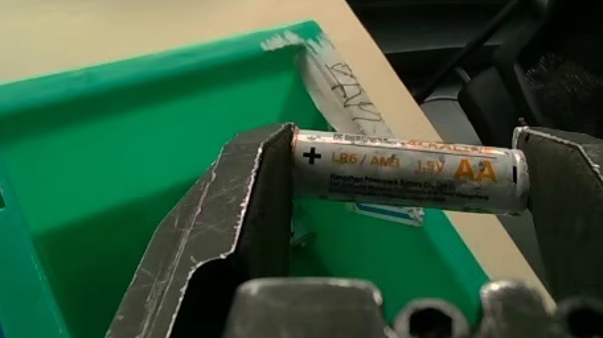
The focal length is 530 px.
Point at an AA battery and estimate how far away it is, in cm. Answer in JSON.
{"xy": [364, 165], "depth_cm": 10.2}
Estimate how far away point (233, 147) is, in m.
0.08
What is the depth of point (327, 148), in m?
0.10
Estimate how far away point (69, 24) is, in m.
0.26
